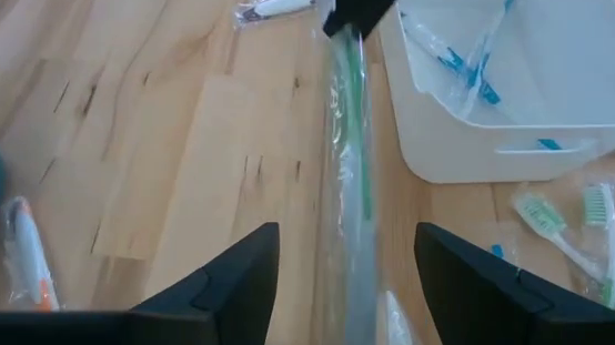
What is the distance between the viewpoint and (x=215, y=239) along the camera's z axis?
0.227 m

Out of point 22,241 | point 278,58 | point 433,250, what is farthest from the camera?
point 278,58

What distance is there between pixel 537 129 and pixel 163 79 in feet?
0.845

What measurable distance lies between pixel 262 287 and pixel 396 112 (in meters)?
0.211

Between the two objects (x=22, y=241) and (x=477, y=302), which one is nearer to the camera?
(x=477, y=302)

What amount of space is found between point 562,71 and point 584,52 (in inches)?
0.93

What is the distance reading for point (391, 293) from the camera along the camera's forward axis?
214mm

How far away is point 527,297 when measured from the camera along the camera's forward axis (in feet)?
0.200

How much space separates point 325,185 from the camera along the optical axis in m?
0.246

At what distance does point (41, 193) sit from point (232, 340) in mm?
236

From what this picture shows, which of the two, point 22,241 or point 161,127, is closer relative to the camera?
point 22,241

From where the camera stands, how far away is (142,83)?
0.922ft

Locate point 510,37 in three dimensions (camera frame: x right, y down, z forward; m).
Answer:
(0.178, -0.119, 0.307)

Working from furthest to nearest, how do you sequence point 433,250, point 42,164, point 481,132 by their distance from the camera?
point 42,164
point 481,132
point 433,250

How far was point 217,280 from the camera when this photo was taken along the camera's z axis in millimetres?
68

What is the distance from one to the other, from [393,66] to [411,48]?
0.161 ft

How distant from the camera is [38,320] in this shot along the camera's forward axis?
0.114ft

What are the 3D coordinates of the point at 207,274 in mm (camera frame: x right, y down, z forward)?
(-20, 20, 71)

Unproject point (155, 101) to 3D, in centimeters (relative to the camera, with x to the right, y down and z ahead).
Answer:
(-11.4, -5.4, 27.4)

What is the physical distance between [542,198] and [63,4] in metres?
0.417

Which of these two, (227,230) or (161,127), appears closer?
(227,230)

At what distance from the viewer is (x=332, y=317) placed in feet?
0.683

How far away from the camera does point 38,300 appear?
0.676 ft
